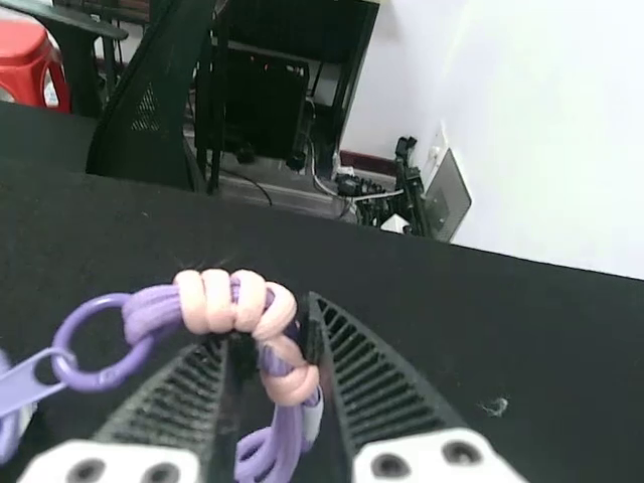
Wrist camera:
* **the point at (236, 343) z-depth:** 10.9cm
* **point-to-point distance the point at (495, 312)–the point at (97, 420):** 30.2cm
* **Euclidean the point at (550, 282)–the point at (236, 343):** 38.6cm
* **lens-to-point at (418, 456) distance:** 7.5cm
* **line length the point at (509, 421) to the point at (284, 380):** 25.7cm
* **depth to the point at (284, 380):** 11.6cm
